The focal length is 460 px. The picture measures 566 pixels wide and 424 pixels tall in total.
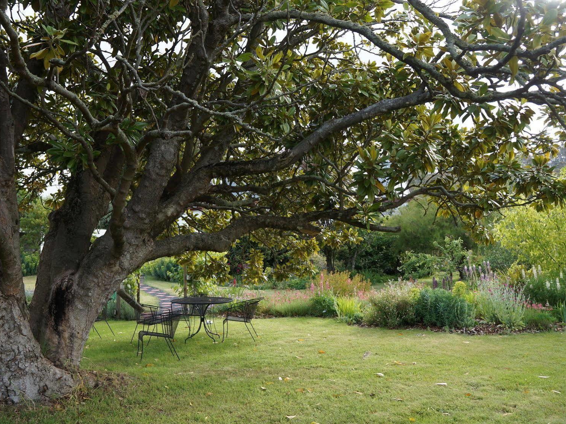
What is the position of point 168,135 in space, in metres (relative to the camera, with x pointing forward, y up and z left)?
(3.49, 0.59, 0.89)

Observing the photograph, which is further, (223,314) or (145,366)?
(223,314)

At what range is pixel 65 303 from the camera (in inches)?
178

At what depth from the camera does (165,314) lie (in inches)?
332

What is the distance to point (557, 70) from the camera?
3867 millimetres

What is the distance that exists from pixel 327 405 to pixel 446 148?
3.09m

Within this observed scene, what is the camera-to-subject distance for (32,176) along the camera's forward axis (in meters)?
6.94

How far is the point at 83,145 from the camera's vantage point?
3.78 m

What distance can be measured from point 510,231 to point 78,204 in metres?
11.3

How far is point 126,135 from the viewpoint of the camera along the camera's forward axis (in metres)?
3.77

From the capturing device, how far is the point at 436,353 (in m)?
7.48

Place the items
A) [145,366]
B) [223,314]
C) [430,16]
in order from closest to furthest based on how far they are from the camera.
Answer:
[430,16], [145,366], [223,314]

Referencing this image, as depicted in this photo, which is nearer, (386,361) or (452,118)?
(452,118)

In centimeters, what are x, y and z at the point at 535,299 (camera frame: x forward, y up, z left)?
(1095, -203, -582)

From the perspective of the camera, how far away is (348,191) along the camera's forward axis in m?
4.70

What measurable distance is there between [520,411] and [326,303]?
7651 millimetres

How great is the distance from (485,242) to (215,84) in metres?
3.93

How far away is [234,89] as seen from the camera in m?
5.62

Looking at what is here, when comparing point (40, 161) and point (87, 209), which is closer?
point (87, 209)

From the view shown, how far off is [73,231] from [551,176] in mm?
5047

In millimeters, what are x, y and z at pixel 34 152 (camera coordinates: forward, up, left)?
(5599, 760, 3160)

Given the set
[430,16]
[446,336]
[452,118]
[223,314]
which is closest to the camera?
[430,16]

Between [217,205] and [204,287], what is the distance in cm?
653
